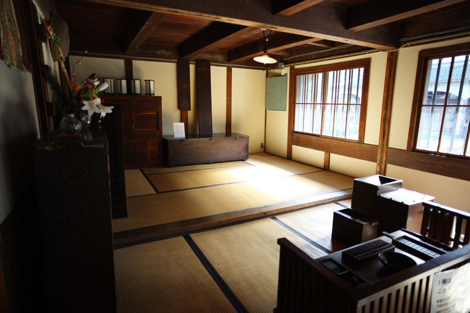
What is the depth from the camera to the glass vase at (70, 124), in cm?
145.0
